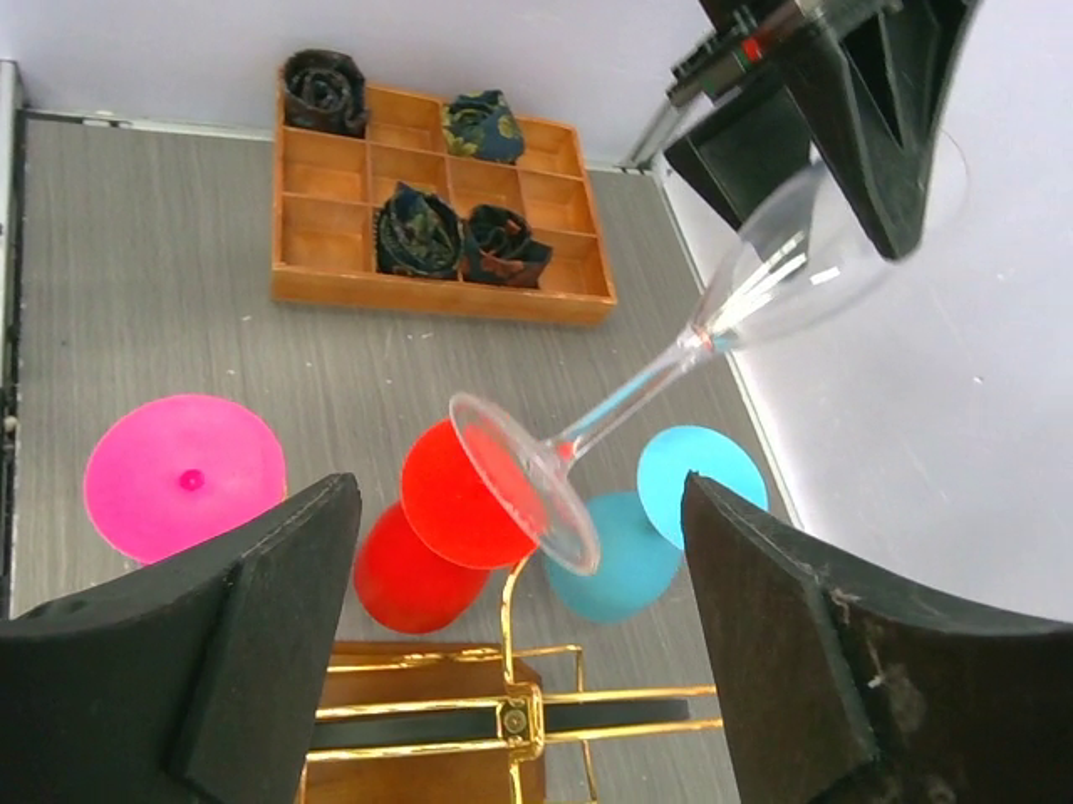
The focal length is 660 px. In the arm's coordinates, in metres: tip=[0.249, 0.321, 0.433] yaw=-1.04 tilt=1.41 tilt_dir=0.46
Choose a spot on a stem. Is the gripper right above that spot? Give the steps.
Stem: pixel (694, 347)
Where the gripper would land: (302, 694)
Error right in the image ~ 0.077 m
Error up in the image ~ 0.076 m
Image right, in the arm's axes = (cos(yaw), sin(yaw)) = (cos(-1.04), sin(-1.04)) = (0.506, -0.862)
Image up, in the arm's axes = (-sin(yaw), cos(yaw)) = (0.862, 0.506)
Move = error right * image right + error up * image up = 0.077 * (0.506, -0.862) + 0.076 * (0.862, 0.506) = (0.104, -0.028) m
New position = tip + move = (0.249, 0.321) + (0.104, -0.028) = (0.353, 0.293) m
Distance to move = sqrt(0.104**2 + (-0.028)**2) = 0.108 m
Lined up (within 0.02 m)? 0.108 >= 0.02, so no
